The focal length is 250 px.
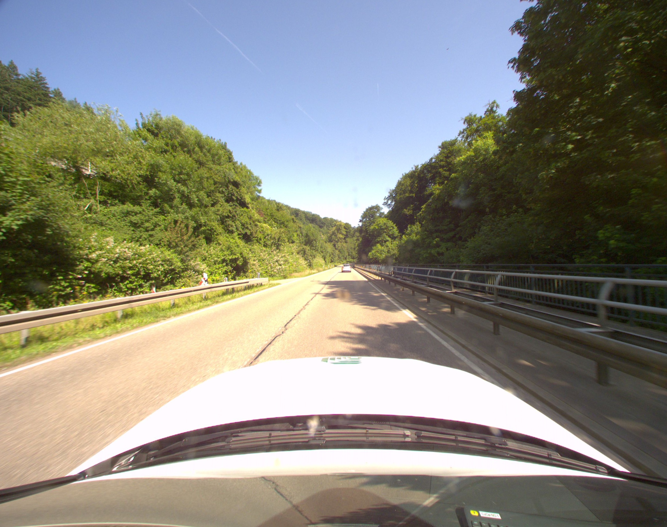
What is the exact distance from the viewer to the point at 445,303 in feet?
24.4

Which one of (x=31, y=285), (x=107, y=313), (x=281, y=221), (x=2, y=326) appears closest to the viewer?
(x=2, y=326)

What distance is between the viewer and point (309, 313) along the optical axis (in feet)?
22.2

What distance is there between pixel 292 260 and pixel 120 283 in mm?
22341

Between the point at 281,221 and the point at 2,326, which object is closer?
the point at 2,326

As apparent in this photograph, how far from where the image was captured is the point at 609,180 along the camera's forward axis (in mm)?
9286

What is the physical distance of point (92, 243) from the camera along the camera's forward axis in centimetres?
1205

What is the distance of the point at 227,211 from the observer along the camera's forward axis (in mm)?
24988

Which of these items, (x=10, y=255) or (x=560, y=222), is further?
(x=560, y=222)

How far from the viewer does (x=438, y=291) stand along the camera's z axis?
22.9ft

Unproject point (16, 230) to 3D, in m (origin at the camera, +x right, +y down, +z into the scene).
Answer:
(-12.19, -1.18, 9.46)

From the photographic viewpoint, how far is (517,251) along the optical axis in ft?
65.0

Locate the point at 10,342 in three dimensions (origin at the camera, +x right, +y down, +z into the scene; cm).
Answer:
(-547, 134, 417)

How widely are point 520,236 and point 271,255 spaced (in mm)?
25095

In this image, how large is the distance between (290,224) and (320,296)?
115ft

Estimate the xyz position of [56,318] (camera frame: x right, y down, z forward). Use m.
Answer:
(-6.39, 1.26, 5.66)

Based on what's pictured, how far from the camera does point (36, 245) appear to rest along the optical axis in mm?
9653

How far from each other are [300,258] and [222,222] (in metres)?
17.7

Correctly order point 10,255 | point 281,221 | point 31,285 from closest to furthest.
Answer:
1. point 10,255
2. point 31,285
3. point 281,221

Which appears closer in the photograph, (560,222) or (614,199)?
(614,199)

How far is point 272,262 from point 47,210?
20.9m

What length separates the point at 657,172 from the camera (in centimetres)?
892

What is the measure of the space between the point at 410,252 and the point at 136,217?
134 feet
